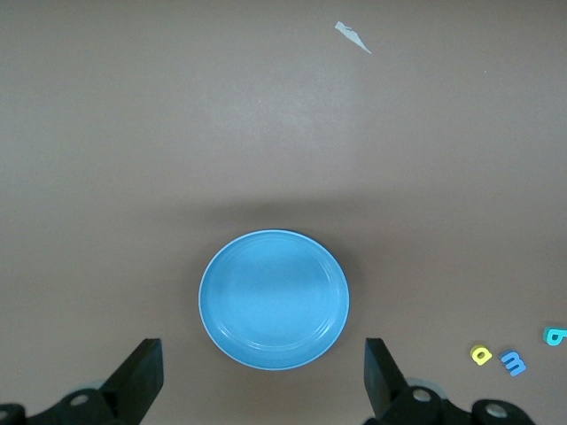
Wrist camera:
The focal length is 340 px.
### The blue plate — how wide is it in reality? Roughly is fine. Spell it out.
Twenty centimetres.

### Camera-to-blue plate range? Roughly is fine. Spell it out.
Forty-seven centimetres.

